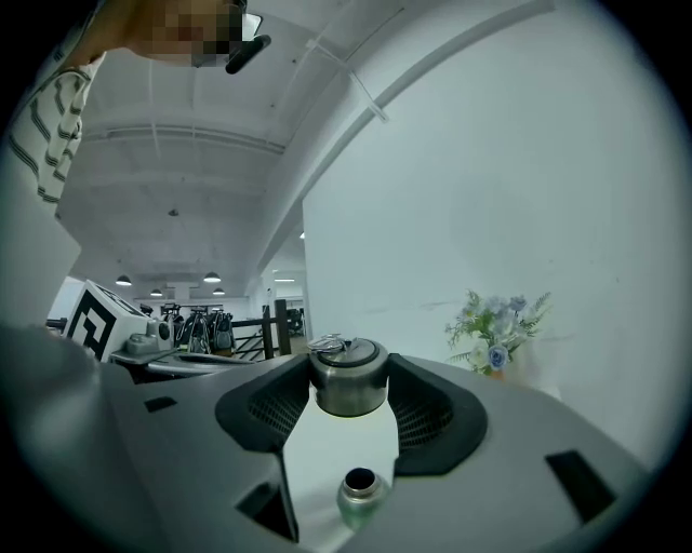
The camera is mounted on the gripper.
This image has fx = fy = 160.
- which one closer to camera, the point at [274, 199] or the lid at [348, 378]?
- The lid at [348, 378] is the nearer one.
- What's the depth of the point at [322, 280] in this frame? (Unit: mm)
- I'd say 1183 millimetres.
- Taking 240 millimetres as the threshold, is the point at [477, 167] beyond it from the camera? Return a boolean.
- true
- How much deeper does the point at [294, 199] sit in the image than the point at [334, 329]? (Unit: mm)
- Estimated 511 millimetres.
